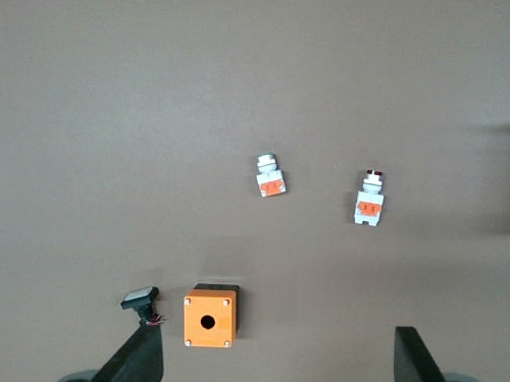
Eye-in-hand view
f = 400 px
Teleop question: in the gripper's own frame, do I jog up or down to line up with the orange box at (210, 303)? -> down
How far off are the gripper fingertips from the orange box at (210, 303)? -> 0.445 meters
